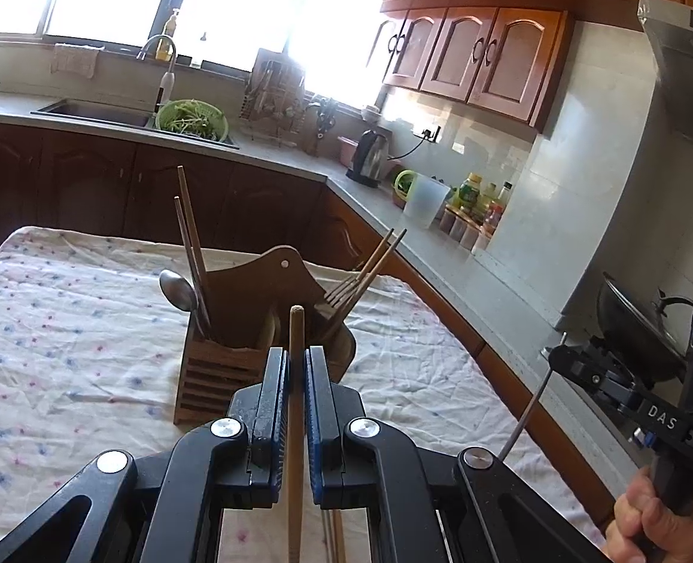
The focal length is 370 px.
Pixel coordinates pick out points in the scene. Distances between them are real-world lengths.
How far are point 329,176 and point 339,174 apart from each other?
0.139 meters

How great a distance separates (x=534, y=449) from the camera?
0.502 metres

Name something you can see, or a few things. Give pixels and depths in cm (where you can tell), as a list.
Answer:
- wok (633, 326)
- spoon (178, 290): 24.6 cm
- wooden utensil holder (214, 380): 30.2 cm
- flowered white cloth (40, 350): 29.6 cm
- wooden chopstick (296, 446)
- grey counter (370, 194)

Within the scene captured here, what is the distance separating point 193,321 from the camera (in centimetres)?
26.8

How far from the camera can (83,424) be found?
0.261 m

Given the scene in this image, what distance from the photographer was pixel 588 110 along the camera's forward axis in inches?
31.51

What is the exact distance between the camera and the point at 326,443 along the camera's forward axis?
0.080m

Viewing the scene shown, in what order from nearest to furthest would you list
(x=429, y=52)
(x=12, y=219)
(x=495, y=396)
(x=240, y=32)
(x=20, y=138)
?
(x=495, y=396) → (x=20, y=138) → (x=12, y=219) → (x=429, y=52) → (x=240, y=32)

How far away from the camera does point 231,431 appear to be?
76mm

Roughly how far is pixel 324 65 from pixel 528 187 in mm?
1382

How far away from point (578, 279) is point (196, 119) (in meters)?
1.447

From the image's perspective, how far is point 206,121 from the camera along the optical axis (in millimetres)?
1312

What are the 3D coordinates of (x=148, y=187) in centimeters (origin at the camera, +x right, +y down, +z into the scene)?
(-68.3, -32.7, 112.3)

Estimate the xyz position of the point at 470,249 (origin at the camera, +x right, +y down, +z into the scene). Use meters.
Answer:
(0.428, -0.104, 1.222)

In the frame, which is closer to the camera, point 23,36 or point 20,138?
point 20,138

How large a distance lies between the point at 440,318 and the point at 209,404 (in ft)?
2.088

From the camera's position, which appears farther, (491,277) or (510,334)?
(491,277)

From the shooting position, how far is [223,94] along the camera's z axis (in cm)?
151.2
